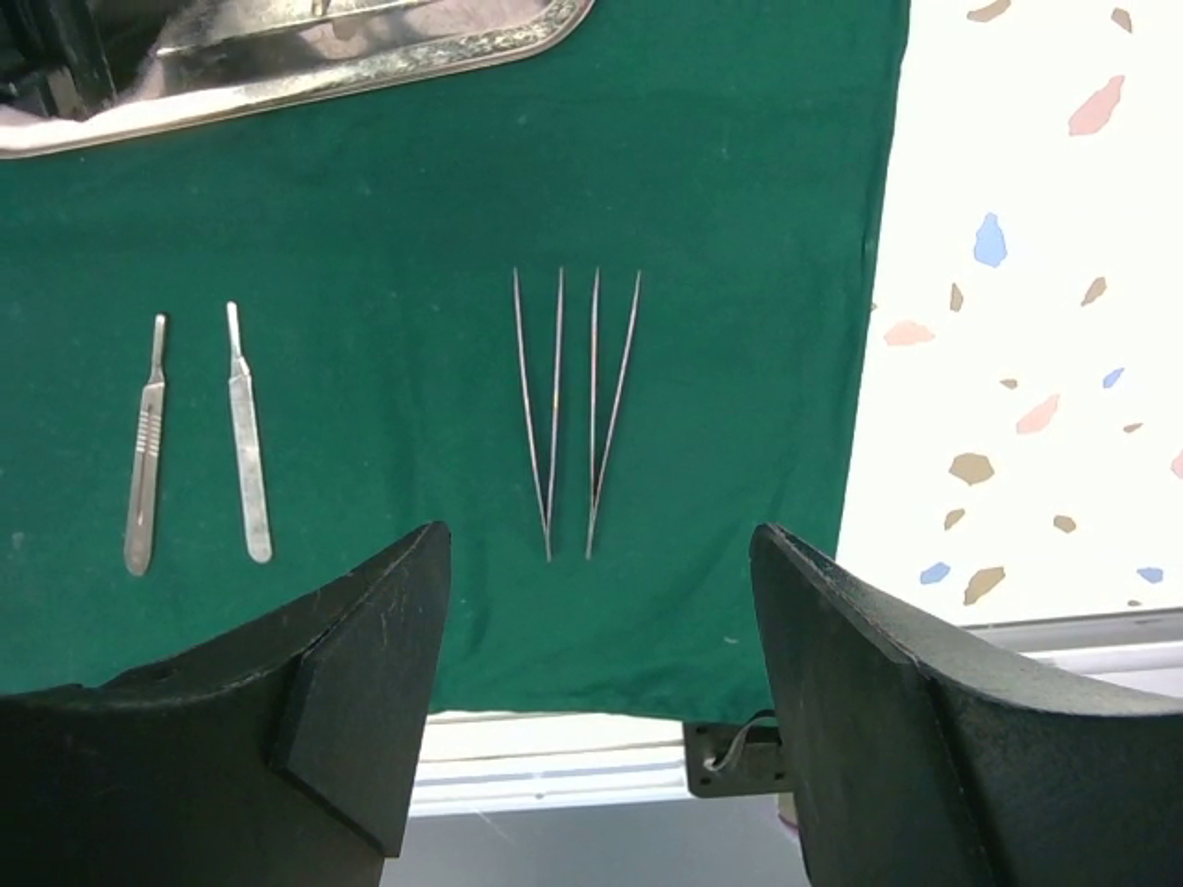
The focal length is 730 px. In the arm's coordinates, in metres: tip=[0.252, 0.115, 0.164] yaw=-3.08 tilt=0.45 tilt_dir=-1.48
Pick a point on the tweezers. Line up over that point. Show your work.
Tweezers: at (592, 407)
Spot straight below the gripper: (609, 339)
Offset right in the image: about -0.007 m
Offset up in the image: about -0.029 m
Image right, in the arm's axes = (cos(yaw), sin(yaw)) = (cos(-3.08), sin(-3.08)) = (-0.998, -0.062)
Image up, in the arm's axes = (-sin(yaw), cos(yaw)) = (0.062, -0.998)
Move = offset right * image right + offset up * image up = -0.007 * (-0.998, -0.062) + (-0.029) * (0.062, -0.998) = (0.005, 0.029) m
Target = tip + move = (0.252, 0.115) + (0.005, 0.029) = (0.257, 0.144) m
Length of the move = sqrt(0.005^2 + 0.029^2) = 0.029 m
Already lined up (within 0.02 m)? 0.029 >= 0.02, so no
